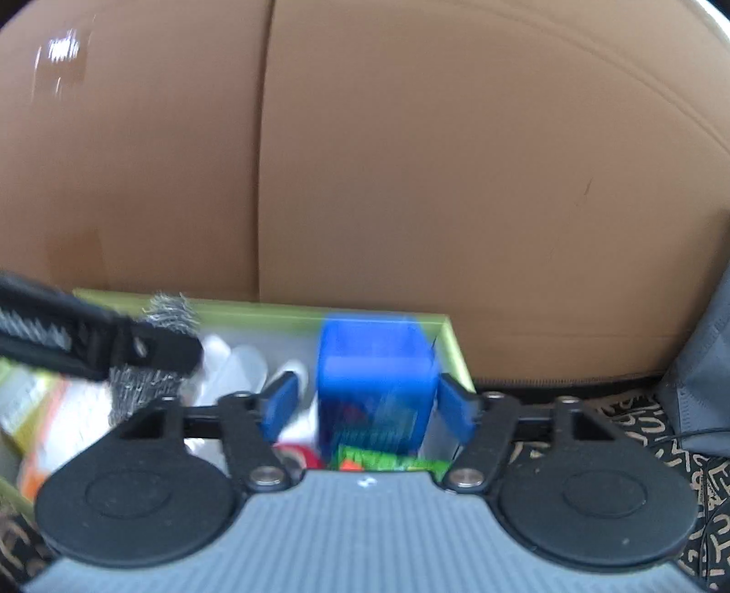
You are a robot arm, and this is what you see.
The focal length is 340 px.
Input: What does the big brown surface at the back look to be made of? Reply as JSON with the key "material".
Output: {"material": "cardboard"}
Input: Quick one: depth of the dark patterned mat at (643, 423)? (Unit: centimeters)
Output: 23.3 cm
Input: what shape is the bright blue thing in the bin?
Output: It's boxy, roughly like a cube.
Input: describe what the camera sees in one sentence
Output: A gripper is in front of a green-rimmed bin of mixed items, including a blue boxy object, with a brown cardboard-like surface behind it.
